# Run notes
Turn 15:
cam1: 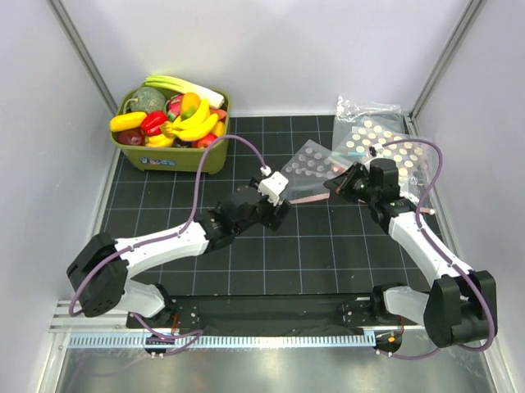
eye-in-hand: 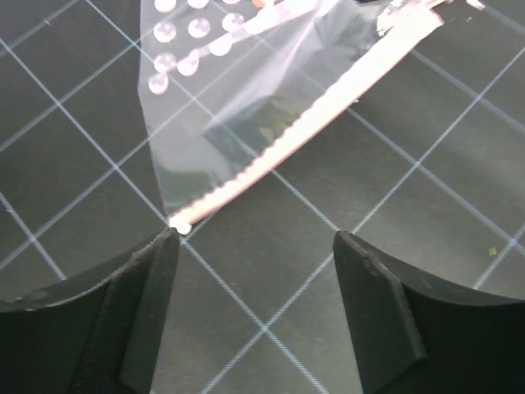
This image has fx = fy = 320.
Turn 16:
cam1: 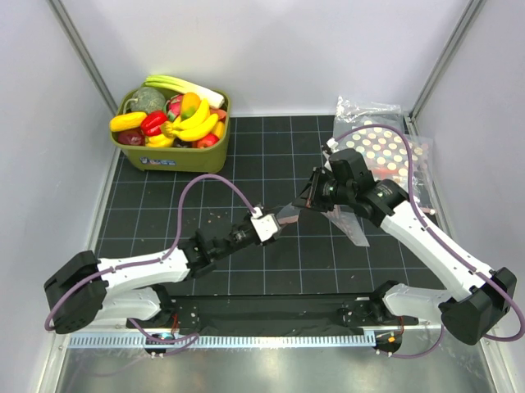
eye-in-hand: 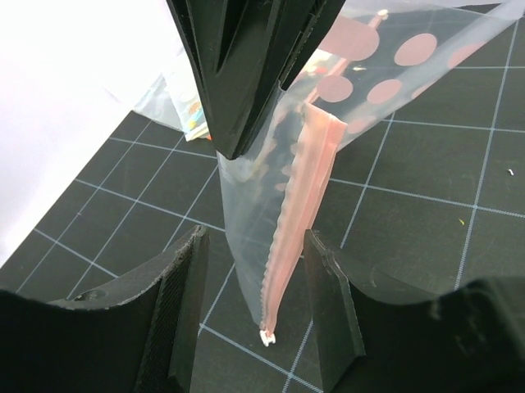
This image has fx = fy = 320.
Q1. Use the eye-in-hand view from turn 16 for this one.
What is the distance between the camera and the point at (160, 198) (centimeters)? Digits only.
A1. 48.1

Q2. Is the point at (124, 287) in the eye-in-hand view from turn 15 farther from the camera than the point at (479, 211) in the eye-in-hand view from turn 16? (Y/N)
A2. N

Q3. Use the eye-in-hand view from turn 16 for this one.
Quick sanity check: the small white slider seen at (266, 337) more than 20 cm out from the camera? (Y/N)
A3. Y

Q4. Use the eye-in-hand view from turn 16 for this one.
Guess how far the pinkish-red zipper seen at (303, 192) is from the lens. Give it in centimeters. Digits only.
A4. 14.1

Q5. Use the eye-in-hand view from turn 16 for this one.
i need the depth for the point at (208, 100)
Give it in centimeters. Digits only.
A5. 13.9

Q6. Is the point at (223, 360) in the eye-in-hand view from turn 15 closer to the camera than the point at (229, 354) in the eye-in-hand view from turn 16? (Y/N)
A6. Y

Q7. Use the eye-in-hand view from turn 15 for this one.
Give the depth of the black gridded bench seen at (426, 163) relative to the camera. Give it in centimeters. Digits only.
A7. 31.4

